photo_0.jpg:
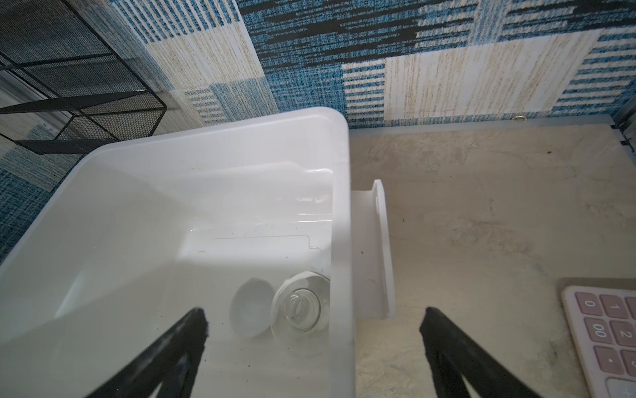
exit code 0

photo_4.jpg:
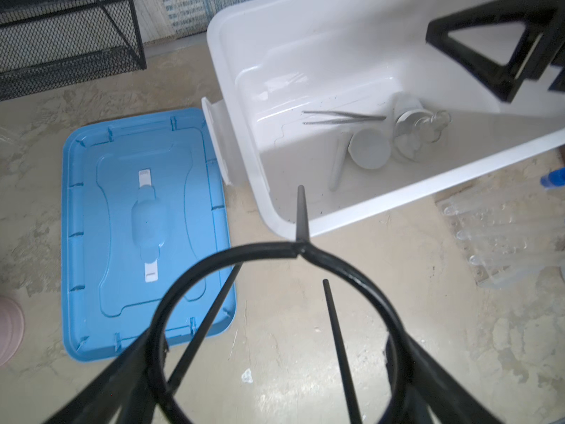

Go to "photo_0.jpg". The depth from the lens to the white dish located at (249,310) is 28.1 centimeters.
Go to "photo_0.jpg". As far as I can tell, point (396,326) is 25.7 centimeters from the camera.
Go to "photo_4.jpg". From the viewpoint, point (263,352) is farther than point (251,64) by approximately 6.0 centimeters.
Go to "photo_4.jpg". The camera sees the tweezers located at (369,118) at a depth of 40.5 centimeters.
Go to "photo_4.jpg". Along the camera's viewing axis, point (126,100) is 40.7 centimeters out.
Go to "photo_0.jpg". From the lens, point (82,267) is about 25.8 centimeters away.
